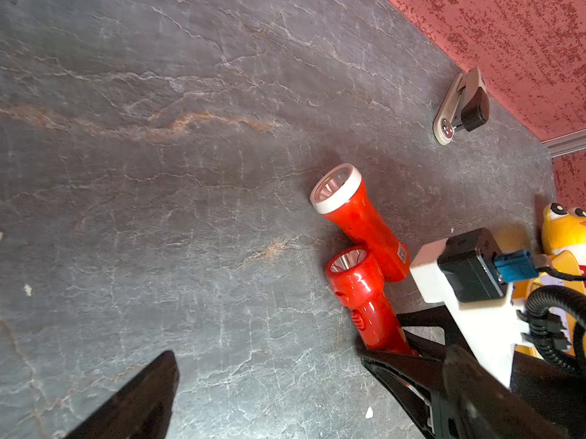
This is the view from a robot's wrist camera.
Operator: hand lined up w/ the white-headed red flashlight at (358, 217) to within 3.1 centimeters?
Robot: no
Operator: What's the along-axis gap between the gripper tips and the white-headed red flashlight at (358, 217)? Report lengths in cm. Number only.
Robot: 13.7
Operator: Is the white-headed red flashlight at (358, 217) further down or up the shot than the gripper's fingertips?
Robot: up
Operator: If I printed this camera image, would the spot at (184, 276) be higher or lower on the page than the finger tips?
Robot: higher
